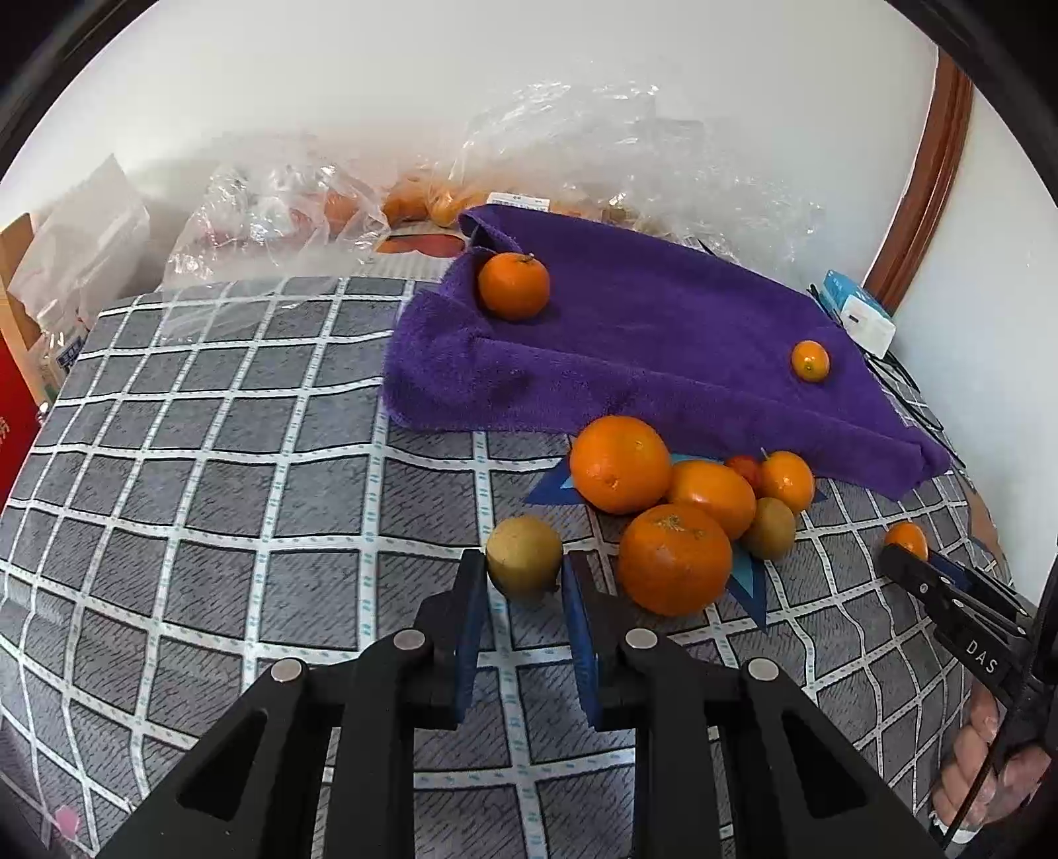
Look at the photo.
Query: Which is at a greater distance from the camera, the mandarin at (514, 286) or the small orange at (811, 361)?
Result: the small orange
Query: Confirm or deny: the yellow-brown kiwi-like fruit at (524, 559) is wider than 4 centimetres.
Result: no
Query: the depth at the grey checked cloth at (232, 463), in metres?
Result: 0.138 metres
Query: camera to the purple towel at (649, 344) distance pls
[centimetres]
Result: 23.4 centimetres
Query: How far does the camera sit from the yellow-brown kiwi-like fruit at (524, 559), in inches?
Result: 4.4 inches
